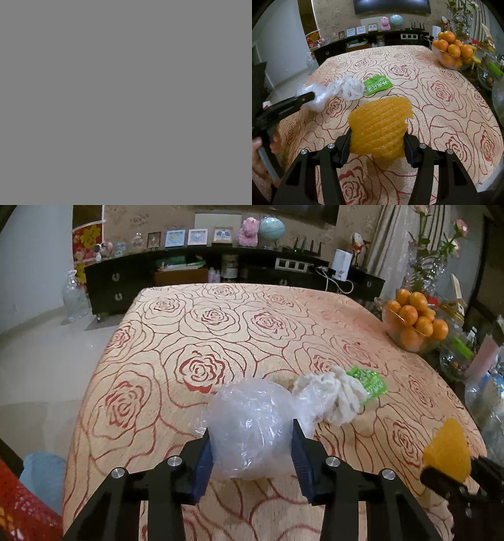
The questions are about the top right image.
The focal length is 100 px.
1. Wider than 10 centimetres? I mean the green wrapper at pixel (378, 85). Write 1 for yes and 0 for no.
0
